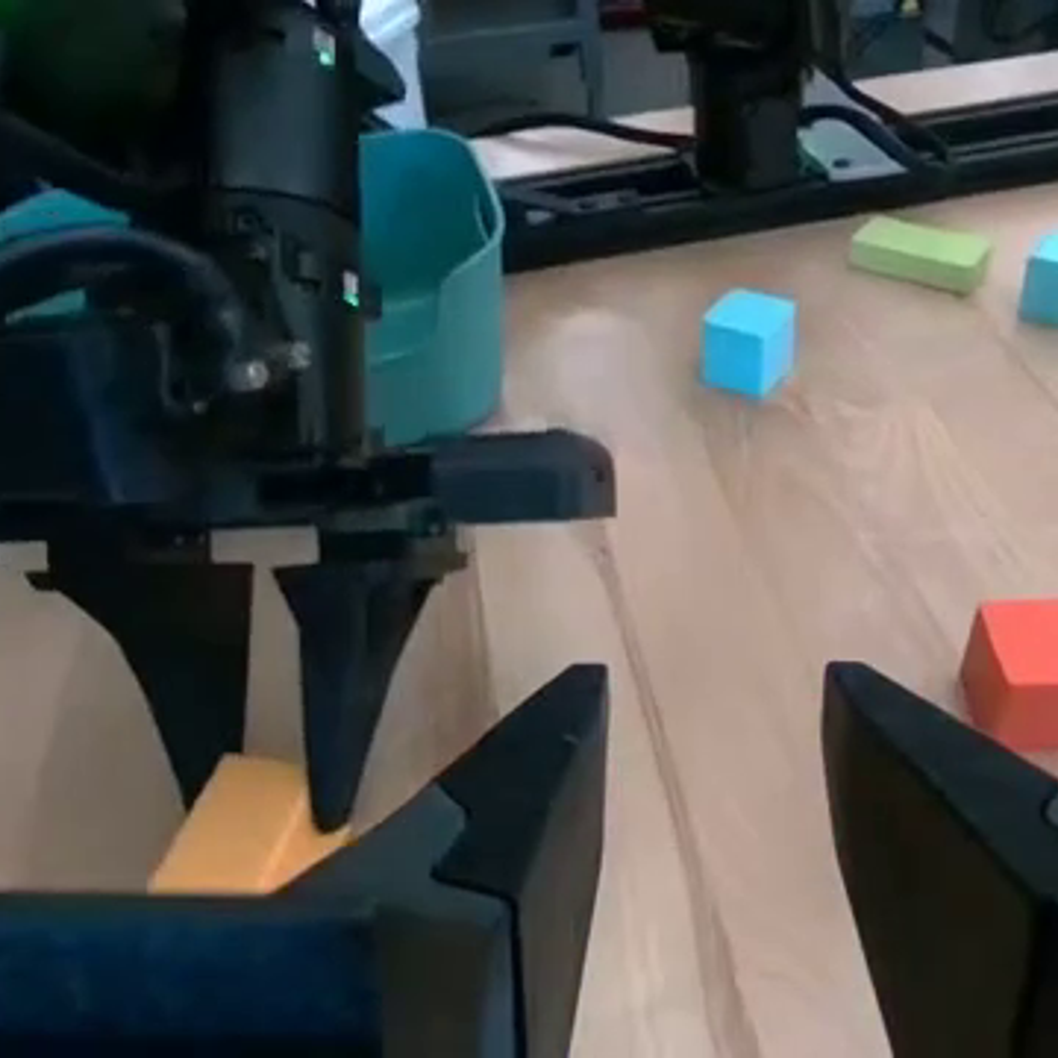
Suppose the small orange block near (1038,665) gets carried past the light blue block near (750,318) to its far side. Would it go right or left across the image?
left
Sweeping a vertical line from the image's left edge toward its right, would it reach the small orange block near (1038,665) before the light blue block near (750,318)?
no
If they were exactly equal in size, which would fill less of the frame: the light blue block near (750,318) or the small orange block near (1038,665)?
the light blue block
